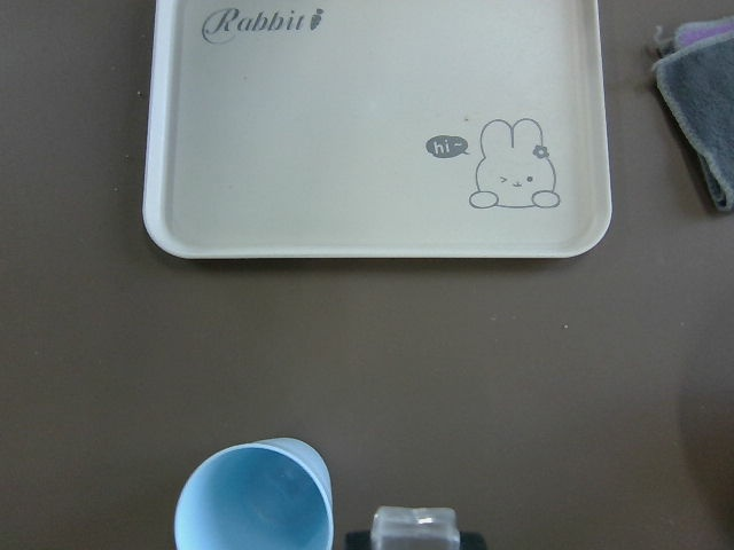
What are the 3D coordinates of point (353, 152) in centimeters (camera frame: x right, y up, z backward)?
(-1.0, 8.3, -36.5)

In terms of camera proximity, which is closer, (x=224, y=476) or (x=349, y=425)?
(x=224, y=476)

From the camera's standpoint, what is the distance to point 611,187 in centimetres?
35.6

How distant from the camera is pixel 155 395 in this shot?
0.347 meters

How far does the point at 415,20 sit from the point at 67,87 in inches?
10.04

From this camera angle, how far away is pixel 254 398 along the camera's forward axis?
34.4 centimetres

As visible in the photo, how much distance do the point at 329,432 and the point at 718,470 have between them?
24.3cm

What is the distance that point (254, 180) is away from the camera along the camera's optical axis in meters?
0.365

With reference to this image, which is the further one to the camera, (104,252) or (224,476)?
(104,252)

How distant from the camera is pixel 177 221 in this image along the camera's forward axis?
363 mm

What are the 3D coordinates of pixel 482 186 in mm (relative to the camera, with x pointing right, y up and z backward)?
(77, 59, -358)

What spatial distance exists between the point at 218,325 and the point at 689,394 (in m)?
0.306

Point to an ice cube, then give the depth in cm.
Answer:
(415, 527), 15.9 cm

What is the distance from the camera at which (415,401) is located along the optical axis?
0.341m

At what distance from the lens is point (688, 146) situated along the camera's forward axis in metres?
0.359

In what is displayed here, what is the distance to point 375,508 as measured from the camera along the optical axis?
13.06 inches

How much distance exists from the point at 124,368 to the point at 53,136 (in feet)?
0.570

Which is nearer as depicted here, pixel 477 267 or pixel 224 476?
pixel 224 476

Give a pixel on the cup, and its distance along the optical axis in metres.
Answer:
[256, 504], 0.328 metres
